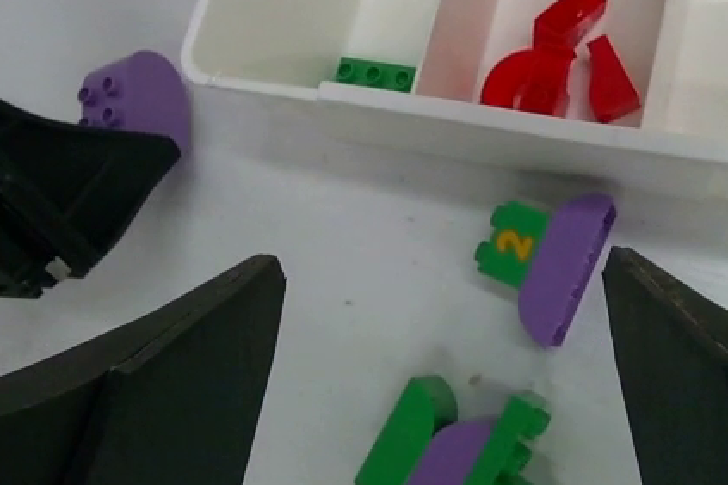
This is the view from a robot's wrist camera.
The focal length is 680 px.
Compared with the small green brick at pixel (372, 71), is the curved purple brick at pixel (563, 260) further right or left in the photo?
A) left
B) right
B)

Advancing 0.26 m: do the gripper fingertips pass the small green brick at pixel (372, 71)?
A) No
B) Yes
B)

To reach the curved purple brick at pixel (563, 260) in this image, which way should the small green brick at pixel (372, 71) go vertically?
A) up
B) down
B)

